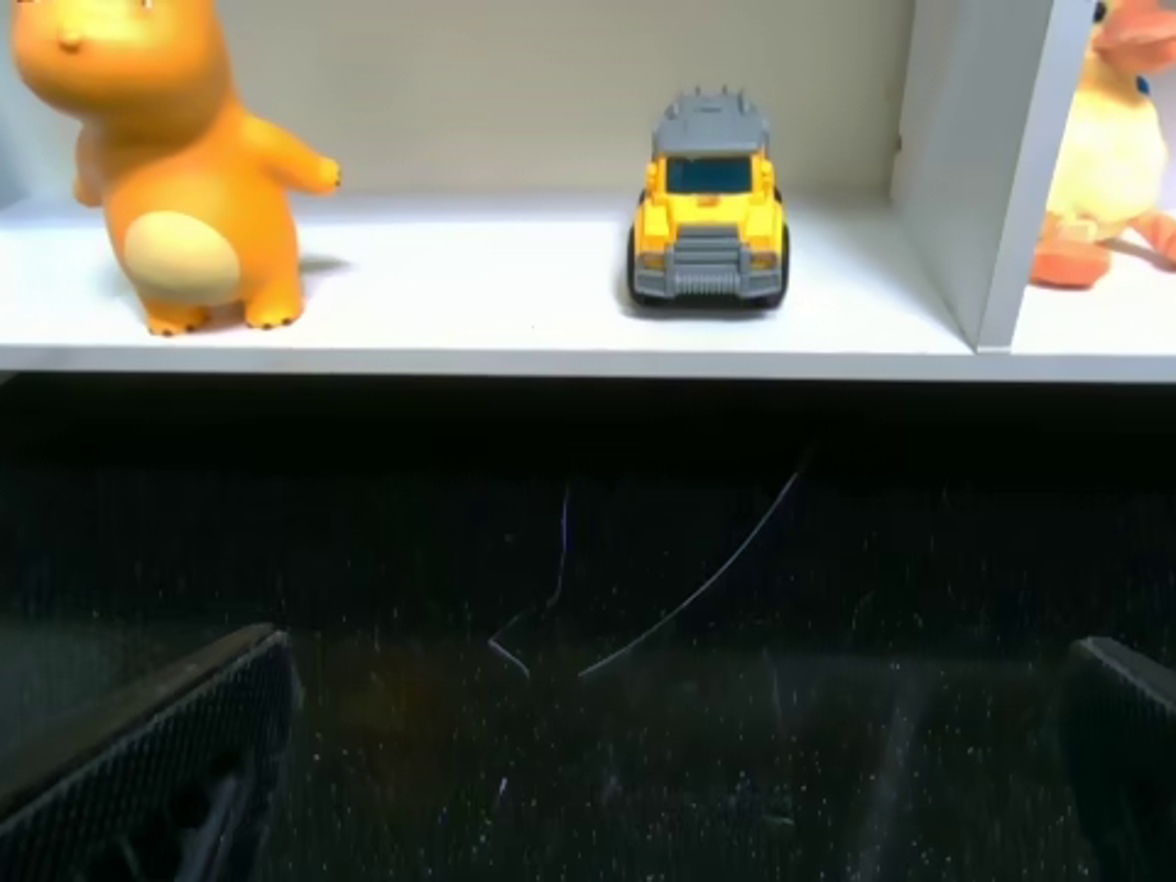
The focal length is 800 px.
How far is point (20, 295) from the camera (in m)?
0.361
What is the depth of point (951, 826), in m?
0.238
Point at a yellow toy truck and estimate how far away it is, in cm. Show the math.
Position in the image: (706, 233)
Edge pixels: (640, 198), (780, 198)
Size in the image = 780 - 640 = 140 px
Physical size: about 5.4 cm
Distance from the camera = focal length * physical size / size in the image = 800 * 5.4 / 140 = 30.9 cm
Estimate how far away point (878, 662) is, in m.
0.291
